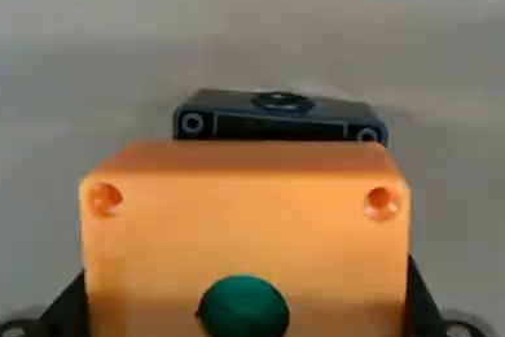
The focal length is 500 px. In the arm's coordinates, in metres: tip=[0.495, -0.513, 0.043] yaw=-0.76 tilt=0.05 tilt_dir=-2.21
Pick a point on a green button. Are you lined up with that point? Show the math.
Green button: at (242, 313)
Going straight down, the gripper lands at: (256, 266)
Error right in the picture ≈ -0.001 m
Error up in the picture ≈ 0.008 m, ignoring height (the point only appears below the landing spot because of the viewpoint)
Picture right, in the arm's axes = (cos(yaw), sin(yaw)) = (cos(-0.76), sin(-0.76)) = (0.725, -0.689)
Picture up, in the arm's axes = (-sin(yaw), cos(yaw)) = (0.689, 0.725)
Move = error right · picture right + error up · picture up = -0.001 · (0.725, -0.689) + 0.008 · (0.689, 0.725) = (0.005, 0.006) m
New position = tip + move = (0.495, -0.513) + (0.005, 0.006) = (0.500, -0.507) m
Distance to move = √(0.005² + 0.006²) = 0.008 m
Lined up (within 0.02 m)? 0.008 < 0.02, so yes
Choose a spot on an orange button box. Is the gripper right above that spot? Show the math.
Orange button box: at (245, 231)
Going straight down, the gripper lands at: (256, 266)
Error right in the picture ≈ 0.001 m
Error up in the picture ≈ 0.028 m
Picture right, in the arm's axes = (cos(yaw), sin(yaw)) = (cos(-0.76), sin(-0.76)) = (0.725, -0.689)
Picture up, in the arm's axes = (-sin(yaw), cos(yaw)) = (0.689, 0.725)
Move = error right · picture right + error up · picture up = 0.001 · (0.725, -0.689) + 0.028 · (0.689, 0.725) = (0.020, 0.020) m
New position = tip + move = (0.495, -0.513) + (0.020, 0.020) = (0.515, -0.493) m
Distance to move = √(0.020² + 0.020²) = 0.028 m
Lined up (within 0.02 m)? 0.028 ≥ 0.02, so no
